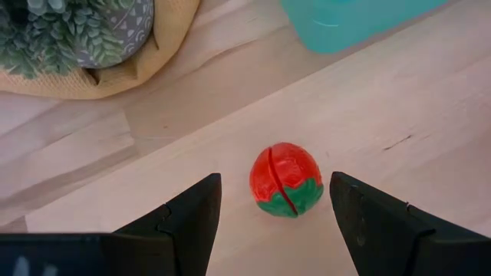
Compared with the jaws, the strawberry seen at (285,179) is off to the right.
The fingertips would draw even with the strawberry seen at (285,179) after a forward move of 3.1 centimetres.
